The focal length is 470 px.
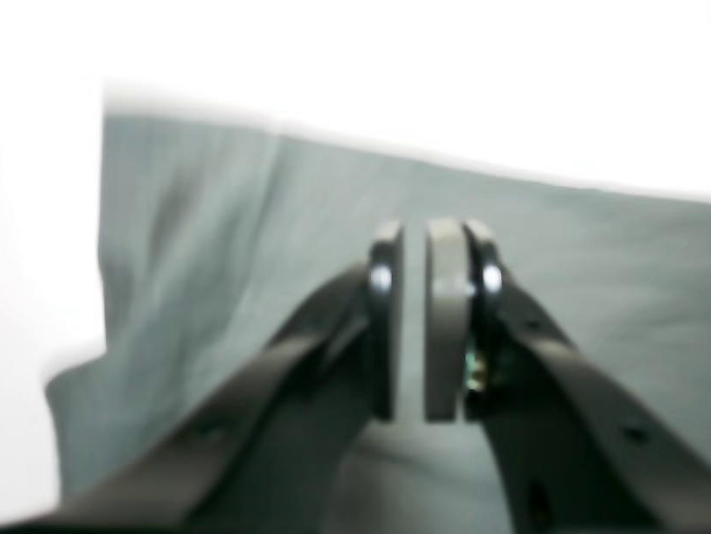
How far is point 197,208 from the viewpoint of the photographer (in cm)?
20.7

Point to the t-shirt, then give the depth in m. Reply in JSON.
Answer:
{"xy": [681, 310], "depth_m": 0.216}

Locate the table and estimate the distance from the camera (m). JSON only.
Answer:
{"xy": [465, 49], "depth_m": 0.246}

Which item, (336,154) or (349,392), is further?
(336,154)

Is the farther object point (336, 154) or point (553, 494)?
point (336, 154)

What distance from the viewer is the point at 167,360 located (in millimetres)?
192

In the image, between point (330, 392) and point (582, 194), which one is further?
point (582, 194)

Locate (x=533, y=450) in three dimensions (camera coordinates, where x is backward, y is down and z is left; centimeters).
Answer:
(-7.5, 3.1, -3.0)

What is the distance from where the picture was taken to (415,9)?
24.8cm

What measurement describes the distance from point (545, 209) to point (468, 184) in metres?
0.041

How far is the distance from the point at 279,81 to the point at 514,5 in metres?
0.140

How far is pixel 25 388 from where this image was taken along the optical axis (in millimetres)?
187

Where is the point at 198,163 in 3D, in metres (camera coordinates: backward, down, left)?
(-0.214, -0.044, 0.066)

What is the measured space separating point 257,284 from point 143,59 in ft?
0.367

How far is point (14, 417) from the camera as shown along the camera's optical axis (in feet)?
0.605

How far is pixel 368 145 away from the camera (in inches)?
8.87

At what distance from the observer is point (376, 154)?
0.734 feet

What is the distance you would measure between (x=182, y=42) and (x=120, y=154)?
0.194 feet

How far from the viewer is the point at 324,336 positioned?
8.3cm
